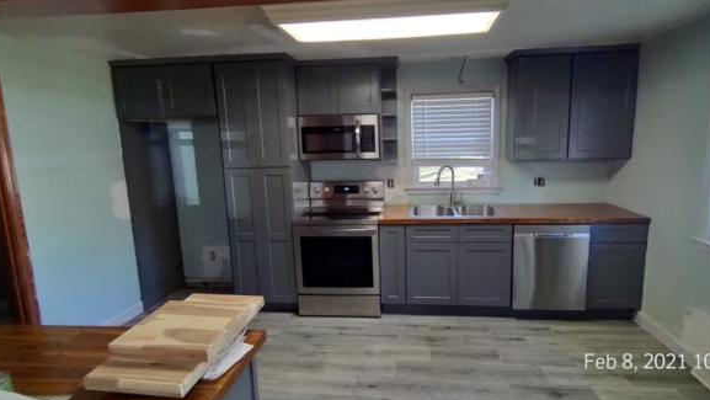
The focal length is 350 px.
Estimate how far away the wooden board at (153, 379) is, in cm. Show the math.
Endpoints: (85, 376), (198, 380)
Actual size ≈ 30.1 cm
Apparent size = √((198 - 85)² + (380 - 376)²) = 113 px
Depth = focal length × actual size / apparent size = 350 × 30.1 / 113 = 93.2 cm
